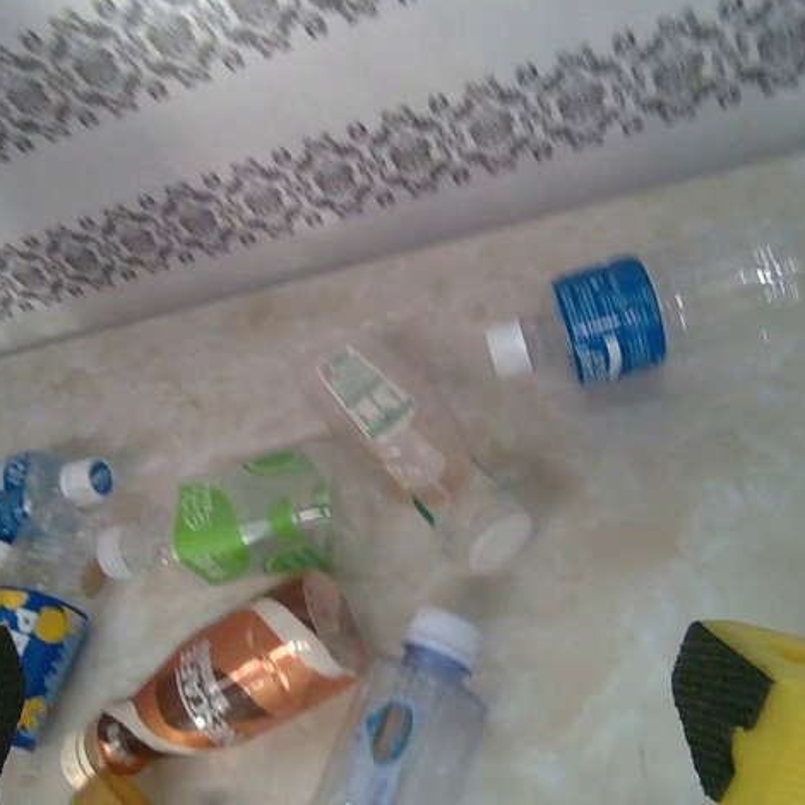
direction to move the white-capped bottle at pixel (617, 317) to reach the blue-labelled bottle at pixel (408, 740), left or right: left
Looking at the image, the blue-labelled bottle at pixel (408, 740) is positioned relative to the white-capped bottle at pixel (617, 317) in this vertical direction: down.
